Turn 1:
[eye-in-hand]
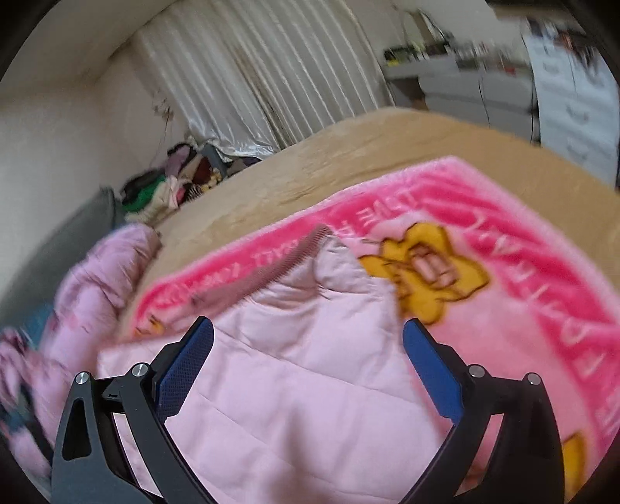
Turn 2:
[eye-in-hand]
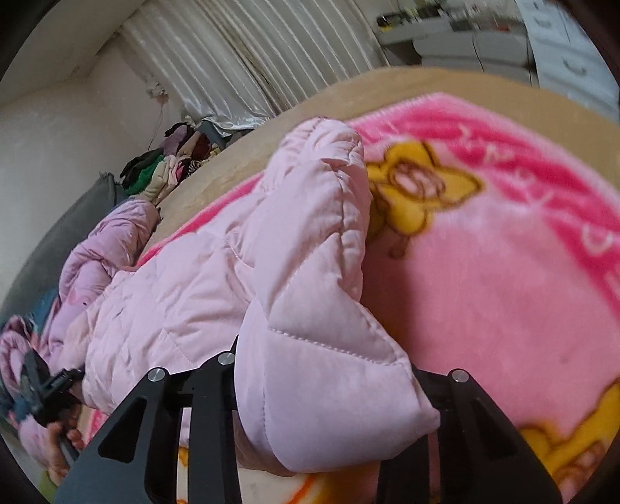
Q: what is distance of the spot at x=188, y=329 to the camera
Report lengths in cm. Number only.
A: 15.3
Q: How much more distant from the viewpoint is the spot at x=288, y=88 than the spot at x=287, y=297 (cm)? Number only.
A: 189.6
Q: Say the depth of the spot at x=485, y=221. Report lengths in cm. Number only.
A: 17.1
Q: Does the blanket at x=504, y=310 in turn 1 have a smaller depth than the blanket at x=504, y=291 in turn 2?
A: Nope
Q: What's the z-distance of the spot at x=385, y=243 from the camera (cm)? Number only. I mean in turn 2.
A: 22.8
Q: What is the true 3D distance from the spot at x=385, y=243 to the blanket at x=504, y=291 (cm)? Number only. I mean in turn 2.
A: 12.6
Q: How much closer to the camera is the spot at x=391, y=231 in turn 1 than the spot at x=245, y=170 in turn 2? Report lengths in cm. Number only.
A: 32.0
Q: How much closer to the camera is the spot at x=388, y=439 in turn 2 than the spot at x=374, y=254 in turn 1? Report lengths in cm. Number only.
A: 32.6
